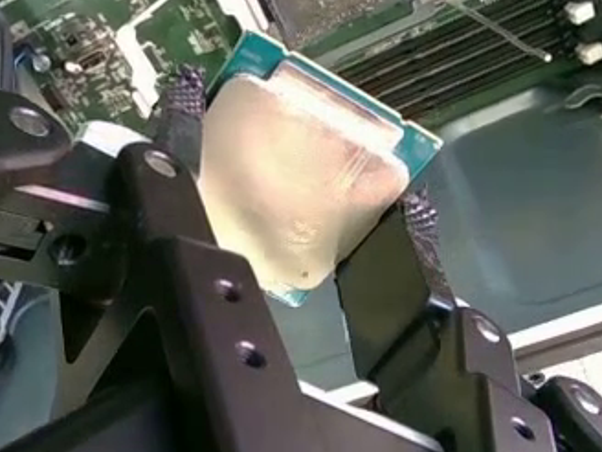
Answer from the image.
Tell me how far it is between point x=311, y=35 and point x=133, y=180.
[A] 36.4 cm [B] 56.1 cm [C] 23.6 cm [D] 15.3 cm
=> C
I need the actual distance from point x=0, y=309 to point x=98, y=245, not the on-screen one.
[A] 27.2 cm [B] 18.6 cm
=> A
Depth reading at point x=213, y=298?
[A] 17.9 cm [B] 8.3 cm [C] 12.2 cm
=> B
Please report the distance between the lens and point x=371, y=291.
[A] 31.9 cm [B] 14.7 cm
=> B
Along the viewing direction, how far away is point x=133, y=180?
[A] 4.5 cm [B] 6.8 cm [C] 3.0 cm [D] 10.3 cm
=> D
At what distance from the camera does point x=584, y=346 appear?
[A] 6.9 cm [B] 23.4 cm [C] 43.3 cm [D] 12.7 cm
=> B
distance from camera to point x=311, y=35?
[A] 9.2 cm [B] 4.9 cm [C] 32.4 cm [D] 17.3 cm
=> C
